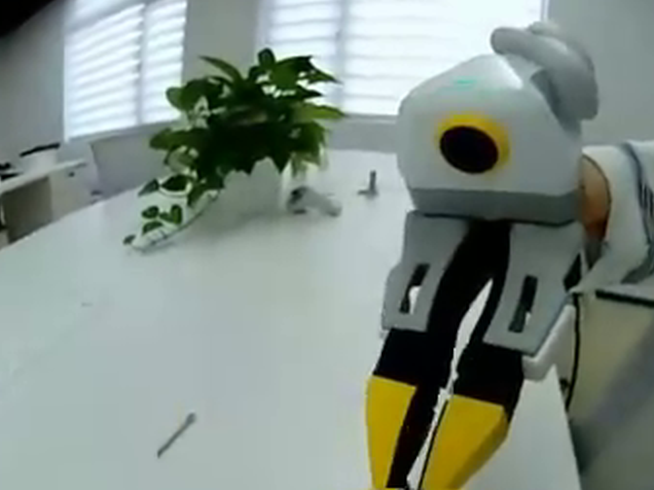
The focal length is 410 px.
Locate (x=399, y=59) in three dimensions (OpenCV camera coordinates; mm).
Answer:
(382, -1114, 2251)

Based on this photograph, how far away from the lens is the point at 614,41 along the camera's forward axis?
1.690 metres

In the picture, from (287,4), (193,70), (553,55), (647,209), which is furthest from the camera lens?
(193,70)

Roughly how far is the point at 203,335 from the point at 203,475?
197 mm

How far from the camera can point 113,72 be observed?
305.7 centimetres

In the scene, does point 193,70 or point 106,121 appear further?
point 106,121

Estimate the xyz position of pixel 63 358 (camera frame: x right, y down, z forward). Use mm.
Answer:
(-313, 113, 395)

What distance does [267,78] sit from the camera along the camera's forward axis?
2.766 feet

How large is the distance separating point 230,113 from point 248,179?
0.141 meters

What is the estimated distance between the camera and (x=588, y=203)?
17.8 cm

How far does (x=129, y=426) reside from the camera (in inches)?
11.89

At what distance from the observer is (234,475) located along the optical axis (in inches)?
10.19

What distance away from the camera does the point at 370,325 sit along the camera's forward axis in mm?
452

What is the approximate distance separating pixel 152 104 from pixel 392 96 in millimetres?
1908

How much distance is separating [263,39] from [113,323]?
250.0 cm

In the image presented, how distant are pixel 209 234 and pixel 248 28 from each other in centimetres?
227.3

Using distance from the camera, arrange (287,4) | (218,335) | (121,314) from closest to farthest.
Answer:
(218,335) → (121,314) → (287,4)

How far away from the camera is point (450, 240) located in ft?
0.578

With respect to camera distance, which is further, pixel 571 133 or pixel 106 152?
pixel 106 152

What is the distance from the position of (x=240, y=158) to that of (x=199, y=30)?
2448mm

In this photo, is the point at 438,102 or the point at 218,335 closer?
the point at 438,102

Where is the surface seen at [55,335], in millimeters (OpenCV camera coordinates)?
(-359, 97, 443)

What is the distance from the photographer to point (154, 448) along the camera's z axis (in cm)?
28.1
